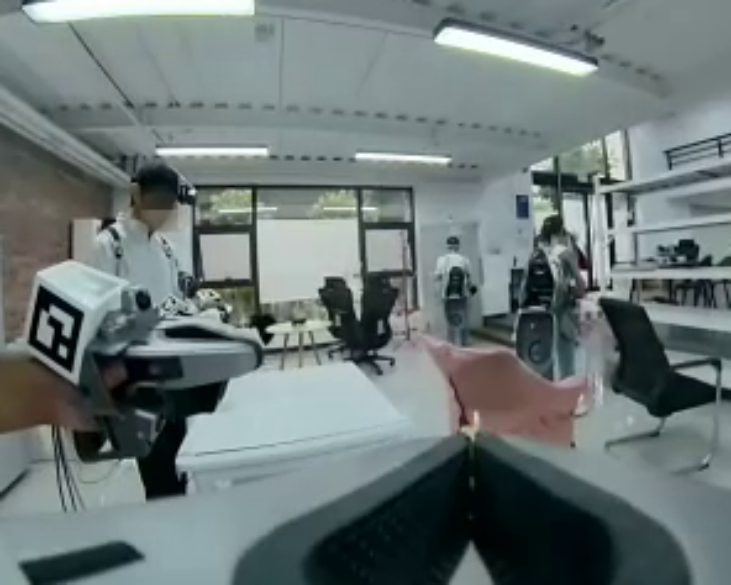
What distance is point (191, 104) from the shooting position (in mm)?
3432

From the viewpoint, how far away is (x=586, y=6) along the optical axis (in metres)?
1.662

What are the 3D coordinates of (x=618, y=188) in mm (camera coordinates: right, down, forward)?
(2178, -897, 2689)

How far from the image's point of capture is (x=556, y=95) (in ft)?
9.701

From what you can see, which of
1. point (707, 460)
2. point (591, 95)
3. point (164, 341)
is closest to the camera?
point (164, 341)

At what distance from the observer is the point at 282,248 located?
16.985ft

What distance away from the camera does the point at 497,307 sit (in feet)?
15.988

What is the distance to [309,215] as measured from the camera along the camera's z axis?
16.921 ft

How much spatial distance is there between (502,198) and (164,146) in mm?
4159

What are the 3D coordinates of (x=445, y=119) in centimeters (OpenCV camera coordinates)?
(83.2, -192.5, 383.1)

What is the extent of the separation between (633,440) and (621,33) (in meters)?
2.791

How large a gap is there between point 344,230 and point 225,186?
1753mm

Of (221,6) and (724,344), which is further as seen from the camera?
(724,344)

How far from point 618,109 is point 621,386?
295.1 cm

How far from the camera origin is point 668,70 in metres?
2.156

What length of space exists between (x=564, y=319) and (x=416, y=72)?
2302 millimetres

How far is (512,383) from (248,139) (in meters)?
4.050

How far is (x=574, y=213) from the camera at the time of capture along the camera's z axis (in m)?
4.530

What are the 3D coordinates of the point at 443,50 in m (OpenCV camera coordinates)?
(0.504, -1.796, 2.409)

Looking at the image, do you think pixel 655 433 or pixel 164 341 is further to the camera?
pixel 655 433

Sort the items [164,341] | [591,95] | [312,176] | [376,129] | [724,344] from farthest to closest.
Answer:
[312,176] → [376,129] → [591,95] → [724,344] → [164,341]

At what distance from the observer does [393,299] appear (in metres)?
4.115

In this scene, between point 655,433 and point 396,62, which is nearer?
point 655,433
